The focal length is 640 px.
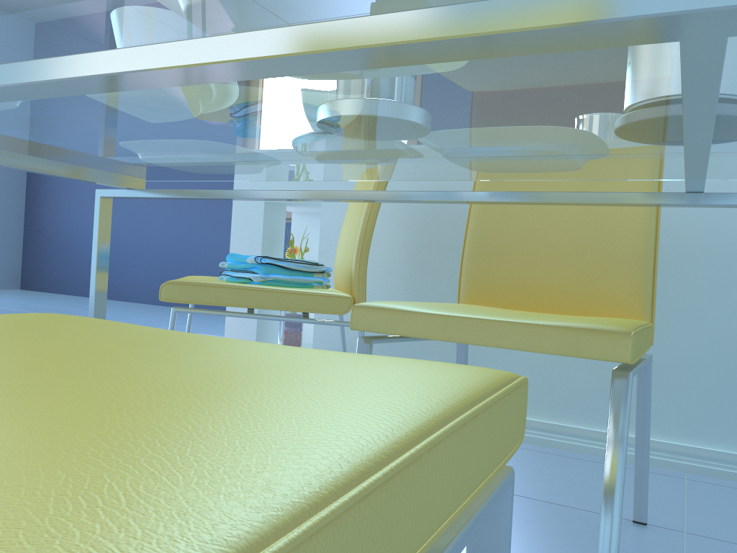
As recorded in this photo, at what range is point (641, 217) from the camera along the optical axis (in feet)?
3.65

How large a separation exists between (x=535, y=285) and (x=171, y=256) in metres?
4.40

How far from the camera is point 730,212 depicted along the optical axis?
4.84 ft

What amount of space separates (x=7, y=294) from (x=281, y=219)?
4165 millimetres

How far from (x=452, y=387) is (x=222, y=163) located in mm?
780

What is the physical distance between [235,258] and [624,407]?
35.9 inches

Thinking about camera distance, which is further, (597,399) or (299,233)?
(299,233)

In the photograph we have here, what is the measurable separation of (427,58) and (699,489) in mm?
1384

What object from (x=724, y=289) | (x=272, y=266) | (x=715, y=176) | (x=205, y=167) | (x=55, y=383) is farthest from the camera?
(x=724, y=289)

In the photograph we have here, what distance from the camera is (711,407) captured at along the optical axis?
1.49m

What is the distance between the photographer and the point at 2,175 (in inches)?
227

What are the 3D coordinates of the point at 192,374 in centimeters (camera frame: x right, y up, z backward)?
(-8, -5, -30)

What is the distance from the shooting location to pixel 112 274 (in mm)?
5457

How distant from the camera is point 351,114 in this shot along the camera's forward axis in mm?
609

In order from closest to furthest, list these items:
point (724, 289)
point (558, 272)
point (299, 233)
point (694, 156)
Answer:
point (694, 156)
point (558, 272)
point (724, 289)
point (299, 233)

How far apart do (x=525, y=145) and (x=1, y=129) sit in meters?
0.65

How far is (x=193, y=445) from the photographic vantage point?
0.19 m

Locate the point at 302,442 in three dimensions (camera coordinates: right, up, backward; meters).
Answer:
(-0.02, -0.05, -0.20)

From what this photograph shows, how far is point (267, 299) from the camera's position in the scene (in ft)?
4.23

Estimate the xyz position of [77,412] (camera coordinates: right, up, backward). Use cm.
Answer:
(-10, -5, -23)

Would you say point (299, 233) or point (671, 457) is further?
point (299, 233)

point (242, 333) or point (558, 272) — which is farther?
point (242, 333)

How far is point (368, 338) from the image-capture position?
37.2 inches
